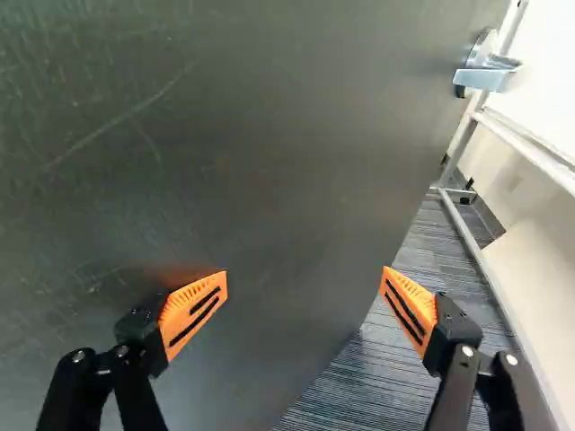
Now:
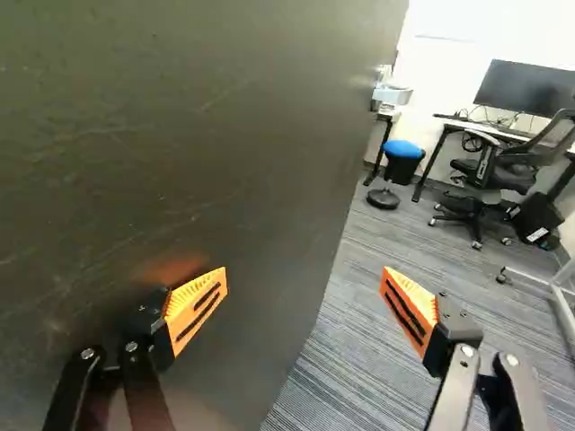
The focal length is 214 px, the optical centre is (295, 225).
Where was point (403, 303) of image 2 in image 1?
on the gripper
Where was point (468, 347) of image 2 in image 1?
on the gripper
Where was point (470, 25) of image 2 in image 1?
out of view
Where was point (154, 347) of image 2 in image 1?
on the gripper
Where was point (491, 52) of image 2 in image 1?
out of view
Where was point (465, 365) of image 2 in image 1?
on the gripper
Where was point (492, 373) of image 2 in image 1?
on the gripper
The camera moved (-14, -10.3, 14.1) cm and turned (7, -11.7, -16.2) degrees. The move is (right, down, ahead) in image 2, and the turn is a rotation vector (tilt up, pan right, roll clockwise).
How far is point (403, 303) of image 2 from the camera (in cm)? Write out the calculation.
In image 1: it moves with the camera, so can't triangulate
Estimated depth ≈ 14.5 cm
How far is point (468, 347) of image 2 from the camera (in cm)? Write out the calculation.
In image 1: it moves with the camera, so can't triangulate
Estimated depth ≈ 10.5 cm
